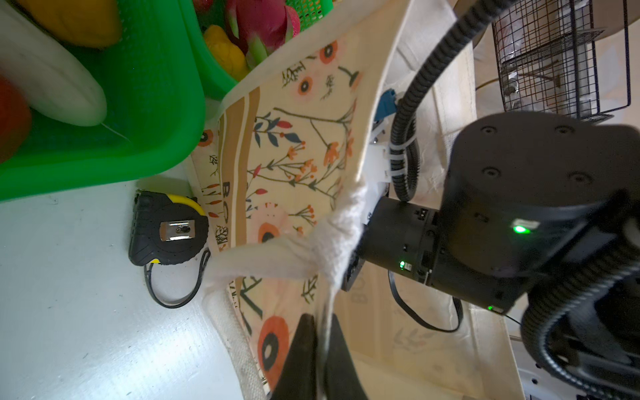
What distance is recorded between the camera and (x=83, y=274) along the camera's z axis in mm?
205

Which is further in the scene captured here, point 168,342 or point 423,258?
point 168,342

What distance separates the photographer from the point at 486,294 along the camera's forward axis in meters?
0.142

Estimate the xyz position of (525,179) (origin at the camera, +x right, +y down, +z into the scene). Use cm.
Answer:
(8.4, -0.8, 9.1)

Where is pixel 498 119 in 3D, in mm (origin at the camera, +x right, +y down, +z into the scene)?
(91, -38, 113)

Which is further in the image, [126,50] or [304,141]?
[126,50]

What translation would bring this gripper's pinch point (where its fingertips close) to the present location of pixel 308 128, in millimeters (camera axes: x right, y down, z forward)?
(-6, -90, 39)

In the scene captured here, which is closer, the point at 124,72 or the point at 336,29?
the point at 336,29

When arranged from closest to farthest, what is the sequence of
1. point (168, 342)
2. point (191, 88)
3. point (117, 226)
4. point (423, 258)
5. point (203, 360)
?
point (423, 258) < point (191, 88) < point (117, 226) < point (168, 342) < point (203, 360)

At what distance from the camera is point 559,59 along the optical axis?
38.6 cm

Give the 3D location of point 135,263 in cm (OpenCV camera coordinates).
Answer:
(-17.8, 5.7, 21.6)

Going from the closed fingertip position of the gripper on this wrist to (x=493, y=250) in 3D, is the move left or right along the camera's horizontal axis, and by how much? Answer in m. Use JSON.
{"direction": "right", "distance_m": 0.087}

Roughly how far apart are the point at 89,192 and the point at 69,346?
0.128 m

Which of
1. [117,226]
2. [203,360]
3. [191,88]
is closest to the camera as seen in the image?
[191,88]

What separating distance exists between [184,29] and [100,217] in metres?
0.184

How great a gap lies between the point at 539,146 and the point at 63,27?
12.74 inches

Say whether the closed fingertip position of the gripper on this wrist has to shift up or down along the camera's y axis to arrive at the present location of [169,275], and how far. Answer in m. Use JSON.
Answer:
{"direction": "down", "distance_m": 0.030}

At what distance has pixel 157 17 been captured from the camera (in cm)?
19.3

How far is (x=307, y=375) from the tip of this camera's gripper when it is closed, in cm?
3.2

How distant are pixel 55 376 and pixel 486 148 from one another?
13.85 inches

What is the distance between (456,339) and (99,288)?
0.364 meters

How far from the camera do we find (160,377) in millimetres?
240

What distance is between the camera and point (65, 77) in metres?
0.176

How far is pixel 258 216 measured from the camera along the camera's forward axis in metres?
0.163

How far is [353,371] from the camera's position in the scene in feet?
0.211

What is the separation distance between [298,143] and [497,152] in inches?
4.01

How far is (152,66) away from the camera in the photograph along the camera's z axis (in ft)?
0.677
